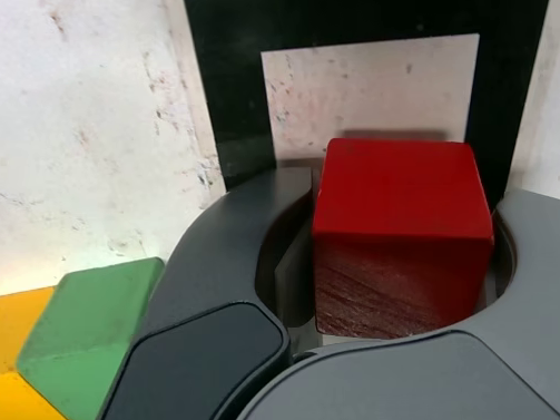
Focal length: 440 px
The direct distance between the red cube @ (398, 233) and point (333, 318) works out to 1 inch.
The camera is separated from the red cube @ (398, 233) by 4 inches.
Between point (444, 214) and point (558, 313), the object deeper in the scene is point (444, 214).
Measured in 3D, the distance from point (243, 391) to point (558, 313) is 2 inches.
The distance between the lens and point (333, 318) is 4 inches.
